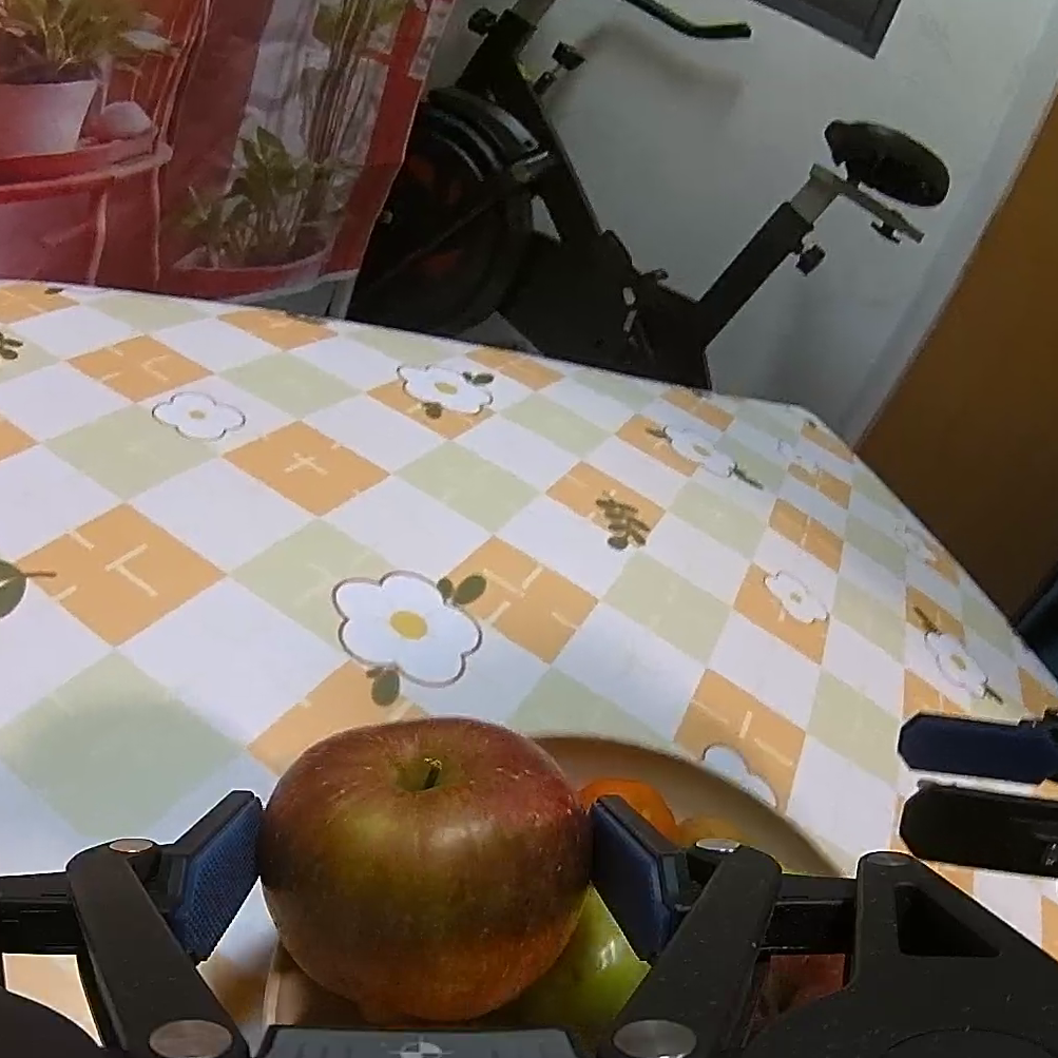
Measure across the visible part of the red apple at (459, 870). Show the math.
Actual size ≈ 5.9 cm
Edge pixels: (260, 870), (589, 870)
Size in the image = 589 - 260 = 329 px
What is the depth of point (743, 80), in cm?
113.5
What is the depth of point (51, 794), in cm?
19.9
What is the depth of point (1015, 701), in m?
0.411
